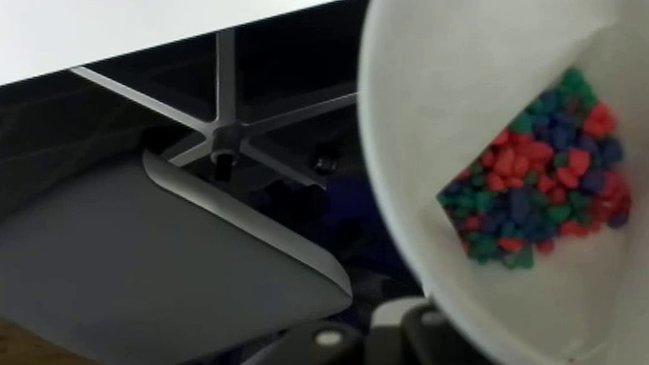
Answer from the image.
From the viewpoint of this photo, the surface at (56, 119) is 1.587m away.
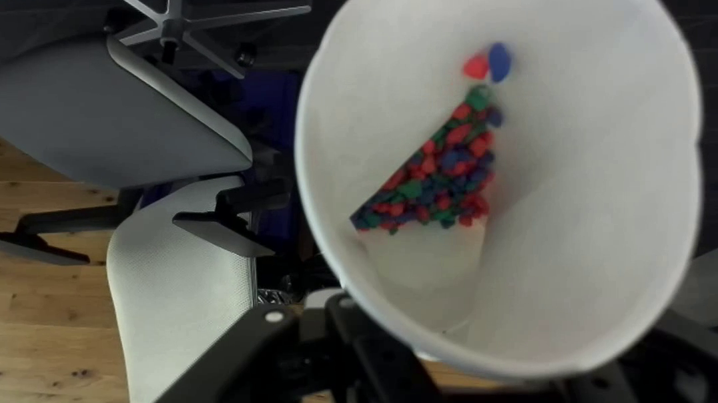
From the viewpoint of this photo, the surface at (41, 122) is 0.944m away.
